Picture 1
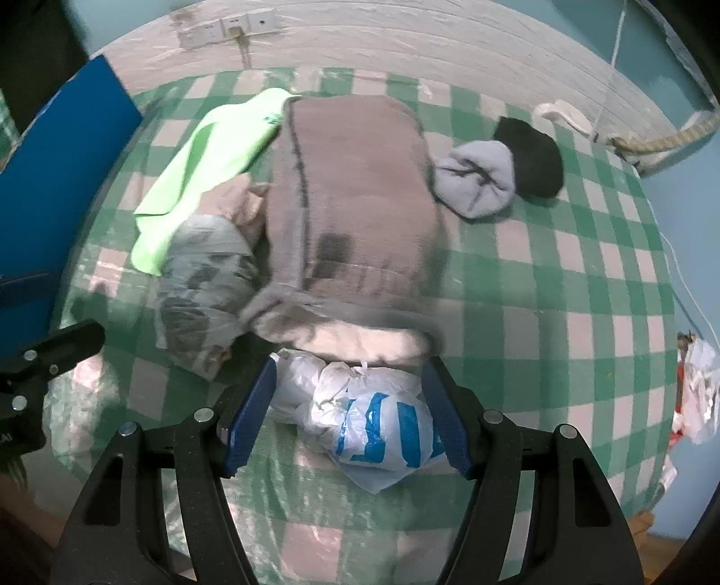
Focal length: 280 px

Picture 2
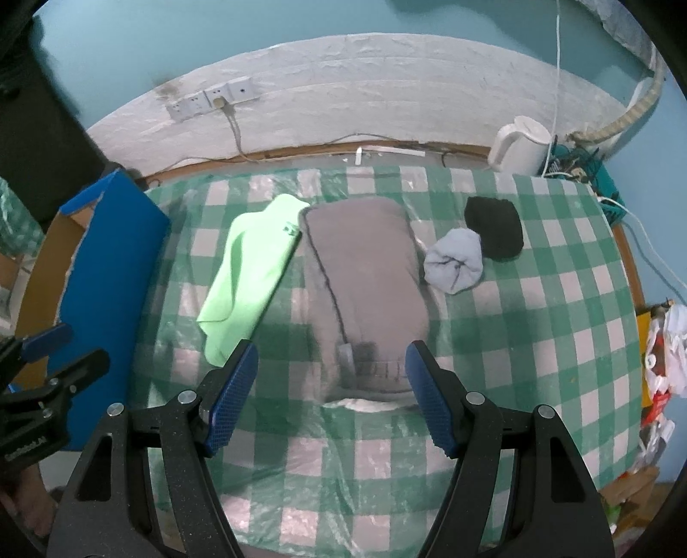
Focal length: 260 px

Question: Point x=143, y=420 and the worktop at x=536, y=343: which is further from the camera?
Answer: The worktop at x=536, y=343

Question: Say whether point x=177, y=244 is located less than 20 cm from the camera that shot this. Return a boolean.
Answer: False

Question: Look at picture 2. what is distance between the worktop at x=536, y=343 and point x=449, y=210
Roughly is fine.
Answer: Approx. 17 cm

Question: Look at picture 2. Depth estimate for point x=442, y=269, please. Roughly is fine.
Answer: Approx. 22 cm

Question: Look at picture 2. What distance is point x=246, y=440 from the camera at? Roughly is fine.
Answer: Approx. 20 cm

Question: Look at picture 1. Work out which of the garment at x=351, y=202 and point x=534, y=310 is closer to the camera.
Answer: The garment at x=351, y=202

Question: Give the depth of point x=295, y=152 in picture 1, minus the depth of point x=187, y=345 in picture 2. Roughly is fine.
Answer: -7 cm

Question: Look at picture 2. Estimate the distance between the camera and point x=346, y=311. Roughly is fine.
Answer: Approx. 21 cm

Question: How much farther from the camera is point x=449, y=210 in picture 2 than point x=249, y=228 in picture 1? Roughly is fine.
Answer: 11 cm

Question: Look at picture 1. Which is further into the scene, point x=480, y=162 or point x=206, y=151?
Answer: Point x=206, y=151

